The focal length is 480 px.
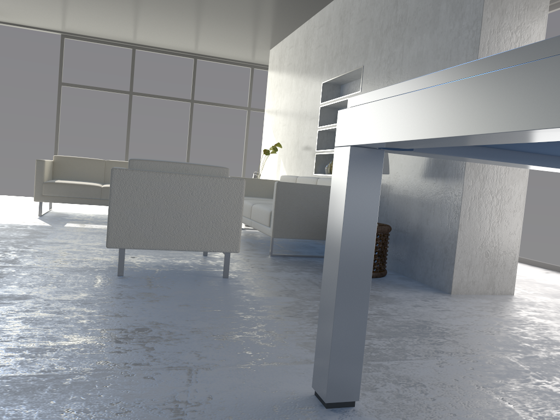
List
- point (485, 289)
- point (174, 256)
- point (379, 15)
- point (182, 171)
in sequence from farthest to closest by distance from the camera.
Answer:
point (379, 15) → point (174, 256) → point (485, 289) → point (182, 171)

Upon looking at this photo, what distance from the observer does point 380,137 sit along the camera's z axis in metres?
1.12

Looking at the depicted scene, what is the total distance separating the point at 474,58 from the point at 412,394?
86.4 inches

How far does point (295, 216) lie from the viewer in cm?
379

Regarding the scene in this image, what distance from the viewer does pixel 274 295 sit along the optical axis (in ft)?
8.37

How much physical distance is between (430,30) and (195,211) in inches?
81.1

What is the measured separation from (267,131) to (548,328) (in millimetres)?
5227

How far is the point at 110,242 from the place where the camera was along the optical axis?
264cm

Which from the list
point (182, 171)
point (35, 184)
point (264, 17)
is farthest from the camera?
point (264, 17)

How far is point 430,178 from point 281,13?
3.26 metres

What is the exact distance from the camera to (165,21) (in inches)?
246

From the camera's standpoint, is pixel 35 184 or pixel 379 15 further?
pixel 35 184

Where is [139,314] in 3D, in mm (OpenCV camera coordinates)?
(-586, 436, 2018)

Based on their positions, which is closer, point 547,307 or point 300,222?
point 547,307

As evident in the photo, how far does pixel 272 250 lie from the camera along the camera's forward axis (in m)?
3.82

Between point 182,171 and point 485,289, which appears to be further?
point 485,289

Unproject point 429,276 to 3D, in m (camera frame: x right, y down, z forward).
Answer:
(0.98, 0.44, 3.19)

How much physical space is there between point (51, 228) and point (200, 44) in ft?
13.2

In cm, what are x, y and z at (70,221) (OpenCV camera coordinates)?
(-212, 11, 490)

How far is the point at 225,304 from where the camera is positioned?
90.4 inches

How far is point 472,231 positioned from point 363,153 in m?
1.97

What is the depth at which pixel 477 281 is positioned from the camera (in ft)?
9.93

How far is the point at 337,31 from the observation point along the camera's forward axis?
4.89 m
